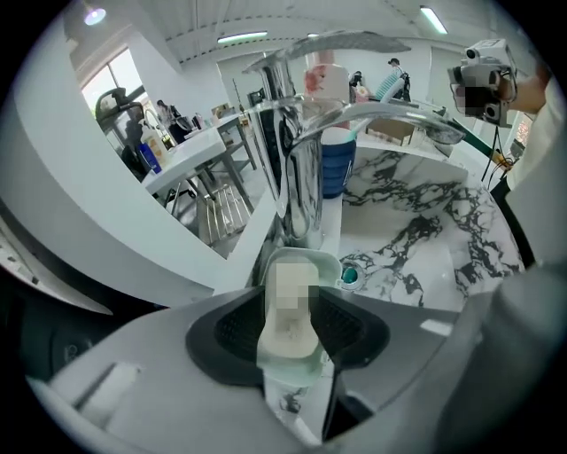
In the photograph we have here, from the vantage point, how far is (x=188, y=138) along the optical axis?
4.113 ft

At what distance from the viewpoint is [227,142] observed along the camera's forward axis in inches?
112.12

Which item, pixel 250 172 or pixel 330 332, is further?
pixel 250 172

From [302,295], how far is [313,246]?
0.068 m

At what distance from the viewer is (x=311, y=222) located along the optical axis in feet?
0.406

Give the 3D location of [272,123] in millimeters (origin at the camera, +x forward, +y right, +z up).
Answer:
(66, -8, 58)

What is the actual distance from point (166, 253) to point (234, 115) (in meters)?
1.671

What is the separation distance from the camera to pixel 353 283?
0.240m

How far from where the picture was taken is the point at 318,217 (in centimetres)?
12.7

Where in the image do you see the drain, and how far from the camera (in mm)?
(350, 277), 249 mm

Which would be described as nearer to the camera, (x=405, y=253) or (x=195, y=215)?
(x=405, y=253)

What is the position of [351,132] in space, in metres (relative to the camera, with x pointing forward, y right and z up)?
(0.135, 0.080, 0.113)

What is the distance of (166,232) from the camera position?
31.0 centimetres

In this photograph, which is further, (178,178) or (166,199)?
(166,199)

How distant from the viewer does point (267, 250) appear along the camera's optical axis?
0.142 metres

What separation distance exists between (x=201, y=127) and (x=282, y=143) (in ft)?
5.498

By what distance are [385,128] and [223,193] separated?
2827mm

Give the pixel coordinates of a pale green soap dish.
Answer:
(330,263)

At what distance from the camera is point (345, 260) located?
272mm

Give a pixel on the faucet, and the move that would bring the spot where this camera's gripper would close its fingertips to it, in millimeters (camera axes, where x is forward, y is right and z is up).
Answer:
(301,176), offset (-19, 3, 87)
